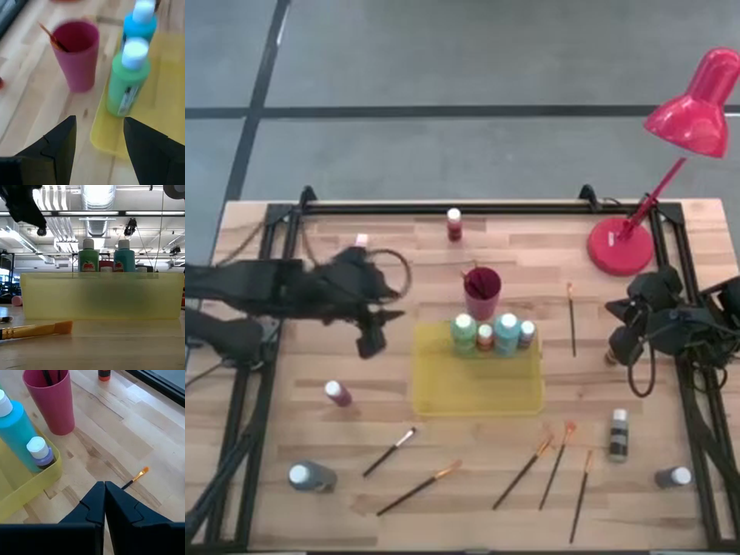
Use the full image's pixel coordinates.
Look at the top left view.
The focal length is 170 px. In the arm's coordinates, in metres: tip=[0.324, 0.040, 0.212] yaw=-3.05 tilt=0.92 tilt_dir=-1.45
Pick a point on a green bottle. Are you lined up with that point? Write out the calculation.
Green bottle: pixel (128, 81)
Going straight down, the gripper lands at: (95, 170)
Offset right in the picture ≈ 0.041 m
Offset up in the picture ≈ 0.082 m
Picture right, in the arm's axes = (cos(yaw), sin(yaw)) = (cos(-3.05), sin(-3.05)) = (-0.996, -0.091)
Picture up, in the arm's axes = (-sin(yaw), cos(yaw)) = (0.091, -0.996)
Move = offset right · picture right + offset up · picture up = 0.041 · (-0.996, -0.091) + 0.082 · (0.091, -0.996) = (-0.033, -0.085) m
Target = tip + move = (0.324, 0.040) + (-0.033, -0.085) = (0.291, -0.045) m
Distance to move = √((-0.033)² + (-0.085)²) = 0.091 m
Lined up (within 0.02 m)? 0.091 ≥ 0.02, so no
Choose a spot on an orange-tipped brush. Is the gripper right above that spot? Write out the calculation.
Orange-tipped brush: pixel (54, 39)
Going straight down, the gripper lands at: (95, 170)
Offset right in the picture ≈ -0.060 m
Offset up in the picture ≈ 0.163 m
Picture right, in the arm's axes = (cos(yaw), sin(yaw)) = (cos(-3.05), sin(-3.05)) = (-0.996, -0.091)
Picture up, in the arm's axes = (-sin(yaw), cos(yaw)) = (0.091, -0.996)
Move = offset right · picture right + offset up · picture up = -0.060 · (-0.996, -0.091) + 0.163 · (0.091, -0.996) = (0.075, -0.157) m
Target = tip + move = (0.324, 0.040) + (0.075, -0.157) = (0.399, -0.117) m
Distance to move = √(0.075² + (-0.157)²) = 0.174 m
Lined up (within 0.02 m)? 0.174 ≥ 0.02, so no
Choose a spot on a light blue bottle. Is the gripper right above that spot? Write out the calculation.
Light blue bottle: pixel (139, 25)
Going straight down, the gripper lands at: (95, 170)
Offset right in the picture ≈ 0.066 m
Offset up in the picture ≈ 0.168 m
Picture right, in the arm's axes = (cos(yaw), sin(yaw)) = (cos(-3.05), sin(-3.05)) = (-0.996, -0.091)
Picture up, in the arm's axes = (-sin(yaw), cos(yaw)) = (0.091, -0.996)
Move = offset right · picture right + offset up · picture up = 0.066 · (-0.996, -0.091) + 0.168 · (0.091, -0.996) = (-0.050, -0.173) m
Target = tip + move = (0.324, 0.040) + (-0.050, -0.173) = (0.274, -0.133) m
Distance to move = √((-0.050)² + (-0.173)²) = 0.180 m
Lined up (within 0.02 m)? 0.180 ≥ 0.02, so no
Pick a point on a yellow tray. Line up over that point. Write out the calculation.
Yellow tray: pixel (176, 103)
Going straight down, the gripper lands at: (95, 170)
Offset right in the picture ≈ 0.164 m
Offset up in the picture ≈ 0.121 m
Picture right, in the arm's axes = (cos(yaw), sin(yaw)) = (cos(-3.05), sin(-3.05)) = (-0.996, -0.091)
Picture up, in the arm's axes = (-sin(yaw), cos(yaw)) = (0.091, -0.996)
Move = offset right · picture right + offset up · picture up = 0.164 · (-0.996, -0.091) + 0.121 · (0.091, -0.996) = (-0.152, -0.135) m
Target = tip + move = (0.324, 0.040) + (-0.152, -0.135) = (0.172, -0.095) m
Distance to move = √((-0.152)² + (-0.135)²) = 0.203 m
Lined up to begin with (within 0.02 m)? 0.203 ≥ 0.02, so no
